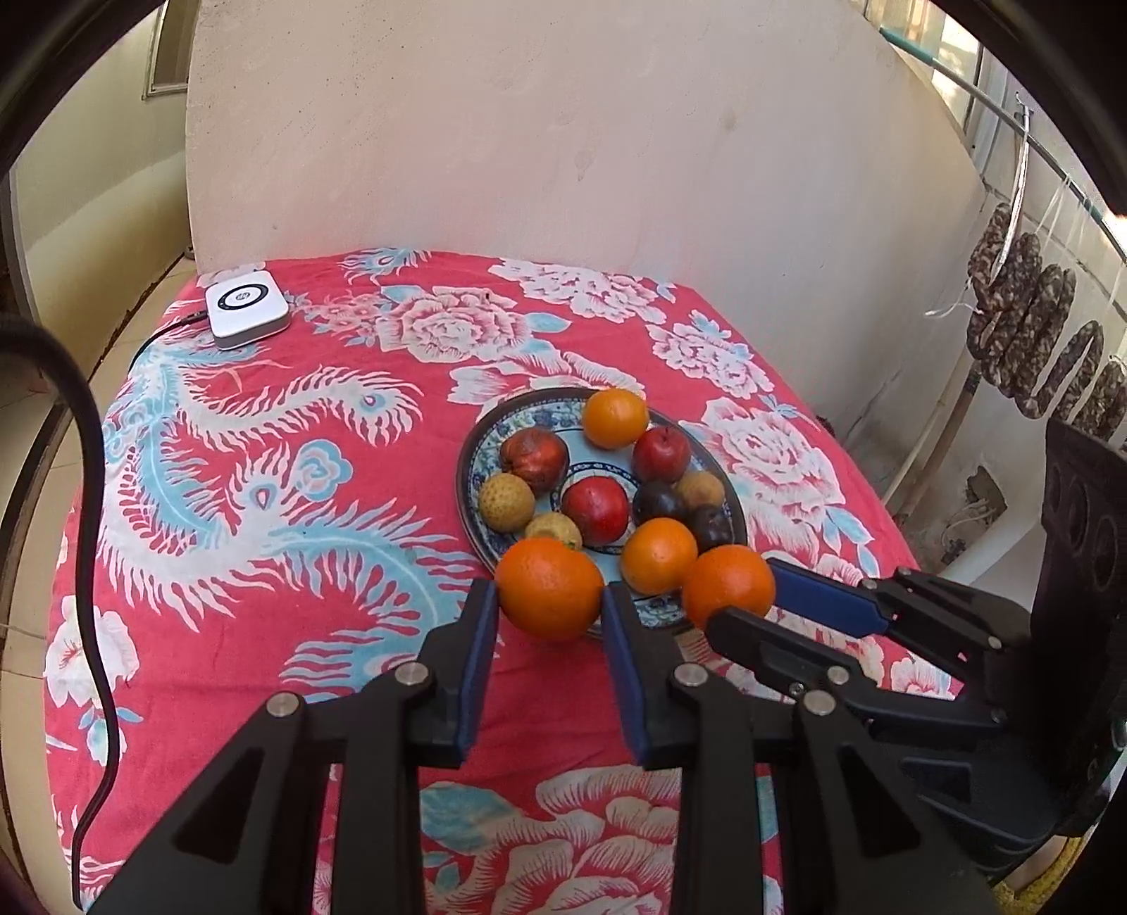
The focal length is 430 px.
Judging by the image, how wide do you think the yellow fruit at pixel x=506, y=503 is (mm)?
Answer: 23 mm
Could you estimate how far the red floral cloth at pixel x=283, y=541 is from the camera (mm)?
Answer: 162 mm
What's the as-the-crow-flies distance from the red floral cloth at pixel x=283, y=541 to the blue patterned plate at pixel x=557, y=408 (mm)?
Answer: 160 mm
